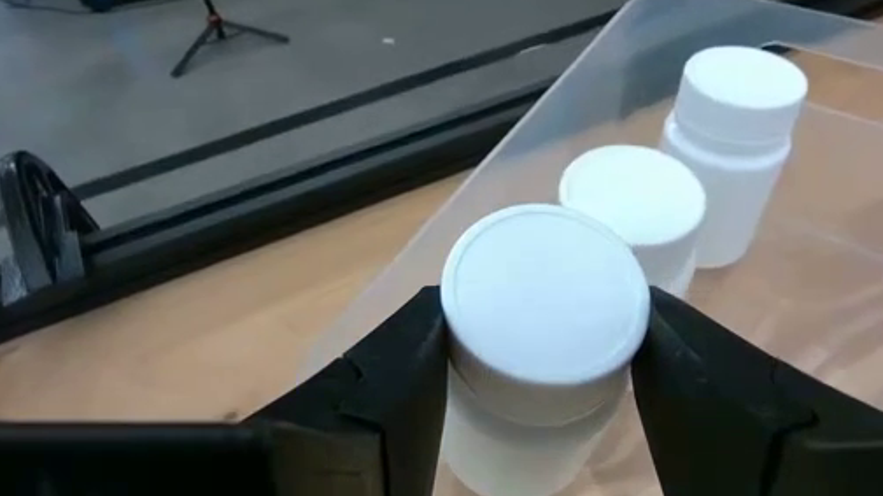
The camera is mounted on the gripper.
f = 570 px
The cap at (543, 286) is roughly 3.3cm across.
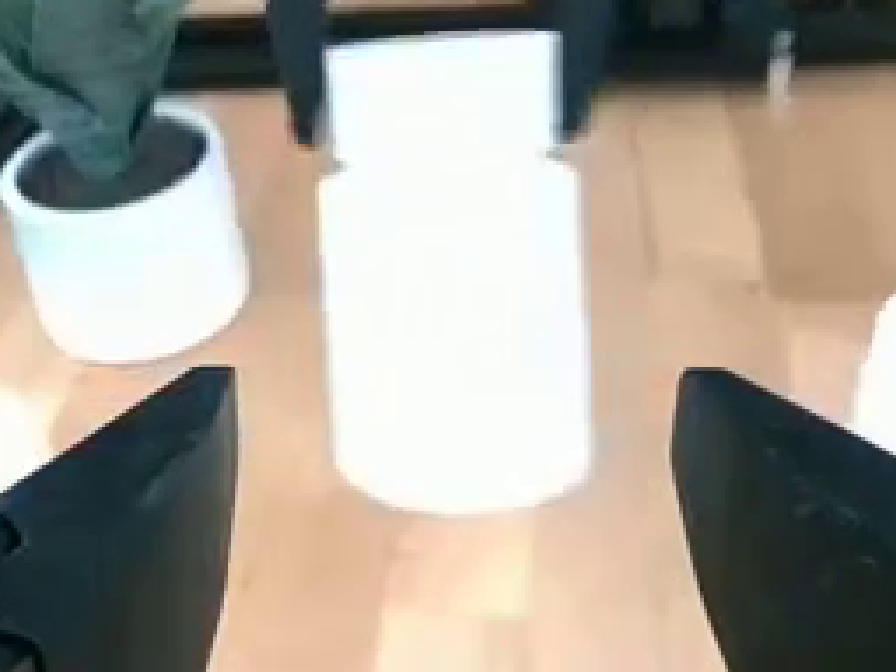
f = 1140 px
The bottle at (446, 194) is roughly 3.9cm across.
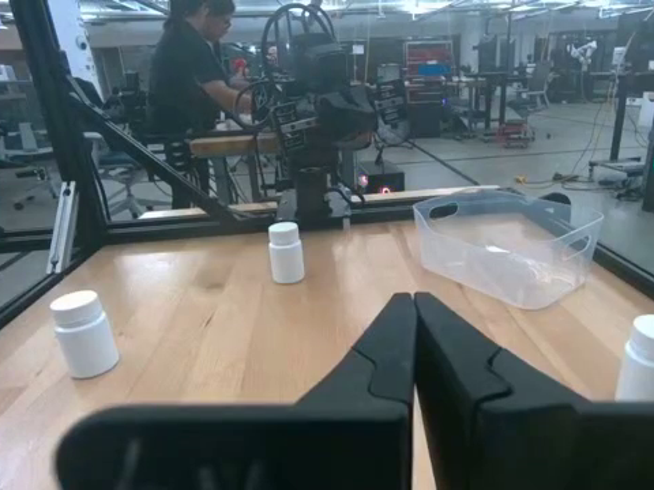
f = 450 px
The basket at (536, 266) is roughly 20.6cm across.
